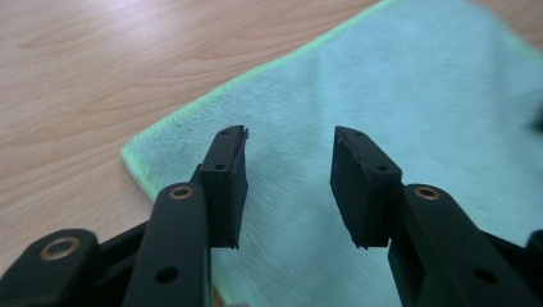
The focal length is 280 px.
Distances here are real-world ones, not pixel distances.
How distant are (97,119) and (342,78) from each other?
0.128 metres

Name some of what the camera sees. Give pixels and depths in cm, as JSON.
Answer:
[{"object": "cloth", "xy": [398, 83], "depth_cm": 16.0}]

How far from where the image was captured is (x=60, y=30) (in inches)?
5.95

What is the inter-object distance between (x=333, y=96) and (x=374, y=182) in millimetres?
84

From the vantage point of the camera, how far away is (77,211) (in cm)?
11.1

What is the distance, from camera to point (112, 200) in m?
0.115

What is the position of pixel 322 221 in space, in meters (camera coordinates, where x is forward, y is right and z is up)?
(0.120, 0.022, -0.029)

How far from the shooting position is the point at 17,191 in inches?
4.42

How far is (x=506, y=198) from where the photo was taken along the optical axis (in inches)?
5.33

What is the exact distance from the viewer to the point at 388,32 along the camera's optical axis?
0.587ft

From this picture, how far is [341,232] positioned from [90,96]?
13.4 centimetres

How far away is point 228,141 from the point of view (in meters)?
0.090

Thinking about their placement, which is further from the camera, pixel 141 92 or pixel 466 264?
pixel 141 92

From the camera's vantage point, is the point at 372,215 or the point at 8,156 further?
the point at 8,156

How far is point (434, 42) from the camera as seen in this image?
7.06 inches

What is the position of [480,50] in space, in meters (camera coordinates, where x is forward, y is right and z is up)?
(0.182, 0.138, 0.068)

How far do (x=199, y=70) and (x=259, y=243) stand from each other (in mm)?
95

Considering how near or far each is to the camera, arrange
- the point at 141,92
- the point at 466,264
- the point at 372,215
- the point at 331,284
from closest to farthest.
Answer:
the point at 466,264 < the point at 372,215 < the point at 331,284 < the point at 141,92
